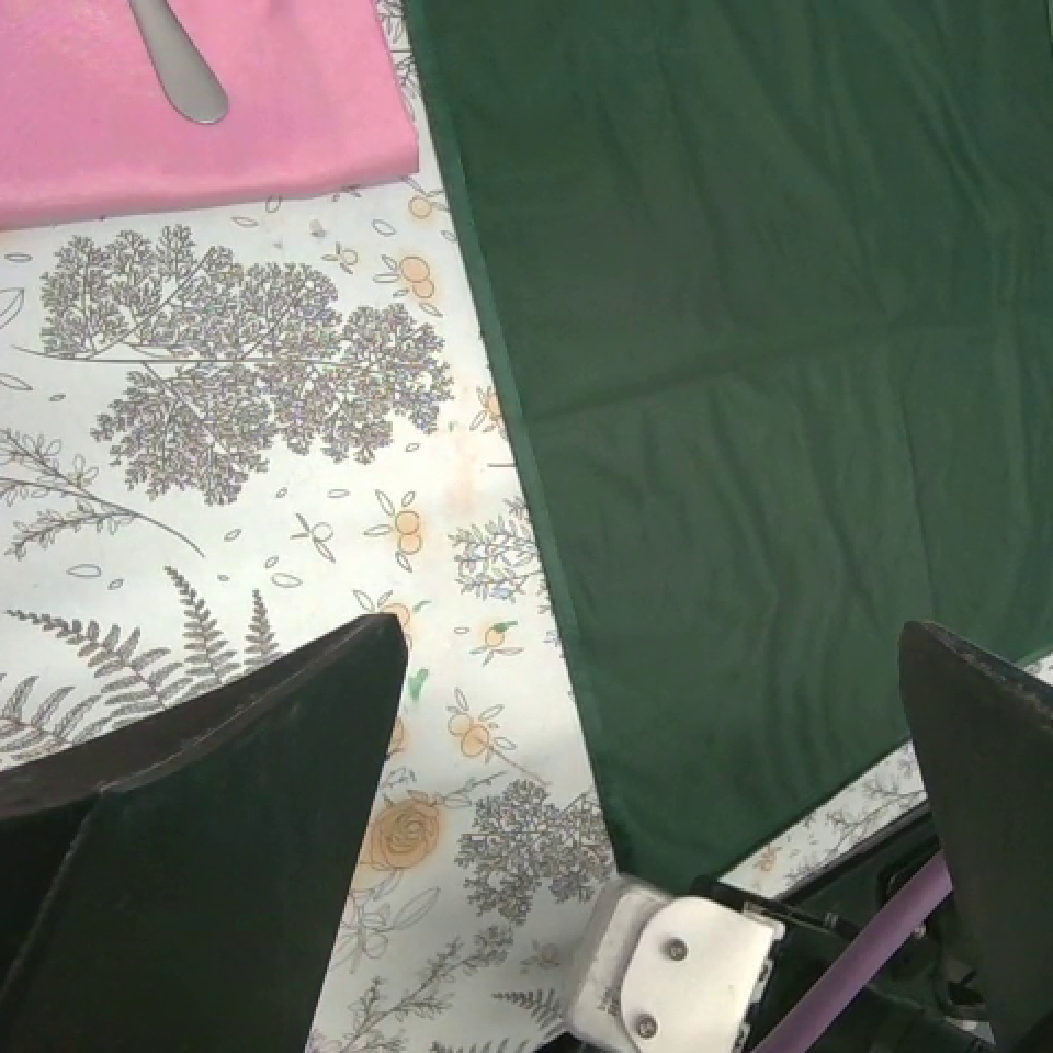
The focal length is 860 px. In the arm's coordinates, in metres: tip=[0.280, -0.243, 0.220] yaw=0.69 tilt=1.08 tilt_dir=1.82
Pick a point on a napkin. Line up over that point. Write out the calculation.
Napkin: pixel (82, 137)
Spot straight below the gripper: (306, 602)
Error right in the image ≈ -0.072 m
Error up in the image ≈ 0.142 m
Image right, in the arm's axes = (cos(yaw), sin(yaw)) = (cos(0.69), sin(0.69)) = (0.771, 0.637)
Image up, in the arm's axes = (-sin(yaw), cos(yaw)) = (-0.637, 0.771)
Move = error right · image right + error up · image up = -0.072 · (0.771, 0.637) + 0.142 · (-0.637, 0.771) = (-0.146, 0.064) m
New position = tip + move = (0.280, -0.243) + (-0.146, 0.064) = (0.134, -0.179) m
Distance to move = √((-0.146)² + 0.064²) = 0.159 m
Lined up before moving (within 0.02 m)? 0.159 ≥ 0.02, so no
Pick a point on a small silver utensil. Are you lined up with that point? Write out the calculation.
Small silver utensil: pixel (194, 88)
Spot straight below the gripper: (306, 602)
Error right in the image ≈ -0.043 m
Error up in the image ≈ 0.168 m
Image right, in the arm's axes = (cos(yaw), sin(yaw)) = (cos(0.69), sin(0.69)) = (0.771, 0.637)
Image up, in the arm's axes = (-sin(yaw), cos(yaw)) = (-0.637, 0.771)
Move = error right · image right + error up · image up = -0.043 · (0.771, 0.637) + 0.168 · (-0.637, 0.771) = (-0.140, 0.102) m
New position = tip + move = (0.280, -0.243) + (-0.140, 0.102) = (0.140, -0.141) m
Distance to move = √((-0.140)² + 0.102²) = 0.173 m
Lined up (within 0.02 m)? 0.173 ≥ 0.02, so no
